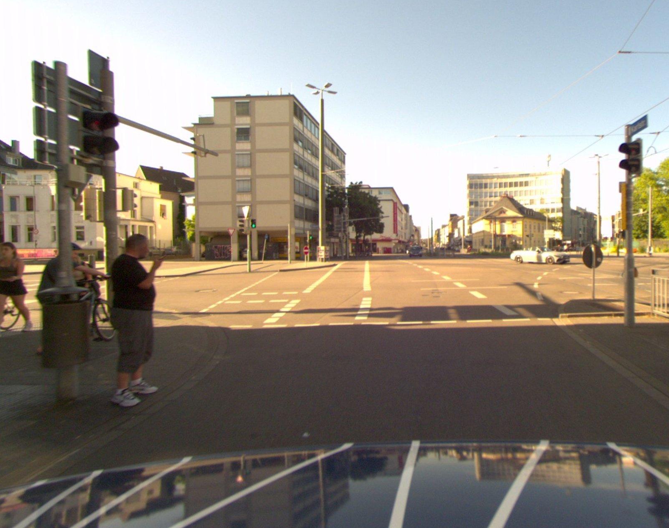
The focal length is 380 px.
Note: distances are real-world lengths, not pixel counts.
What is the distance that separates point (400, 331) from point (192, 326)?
4969mm

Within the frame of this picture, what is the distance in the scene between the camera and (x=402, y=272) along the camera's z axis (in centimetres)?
2120

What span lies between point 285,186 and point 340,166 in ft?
80.3

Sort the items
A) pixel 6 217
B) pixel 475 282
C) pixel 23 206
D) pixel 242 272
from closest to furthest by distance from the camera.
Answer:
pixel 475 282 → pixel 242 272 → pixel 23 206 → pixel 6 217

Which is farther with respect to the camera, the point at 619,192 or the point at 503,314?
the point at 503,314

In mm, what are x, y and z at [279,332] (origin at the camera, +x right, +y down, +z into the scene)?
(-1028, 1397, 8292)

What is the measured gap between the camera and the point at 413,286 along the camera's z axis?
14.5 m

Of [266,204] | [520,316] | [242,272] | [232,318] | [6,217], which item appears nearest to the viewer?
[520,316]

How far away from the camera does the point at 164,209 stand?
63238 mm

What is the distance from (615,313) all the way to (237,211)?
149 feet

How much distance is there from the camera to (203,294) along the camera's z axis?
15403 mm

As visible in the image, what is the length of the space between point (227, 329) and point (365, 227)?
178 feet

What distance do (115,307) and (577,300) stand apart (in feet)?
33.1

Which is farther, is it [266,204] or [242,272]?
[266,204]

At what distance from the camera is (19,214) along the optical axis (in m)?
54.9

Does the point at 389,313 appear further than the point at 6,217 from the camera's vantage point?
No

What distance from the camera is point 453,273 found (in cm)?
1895

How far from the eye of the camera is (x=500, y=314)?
8.28 meters

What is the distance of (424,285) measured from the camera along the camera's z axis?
1459 centimetres

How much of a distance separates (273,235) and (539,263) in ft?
113

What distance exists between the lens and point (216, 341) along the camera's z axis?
795 centimetres

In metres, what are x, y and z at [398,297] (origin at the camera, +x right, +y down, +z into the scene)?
(2.11, 1.07, 12.10)

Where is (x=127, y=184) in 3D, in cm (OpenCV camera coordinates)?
(-2694, -1081, 5847)
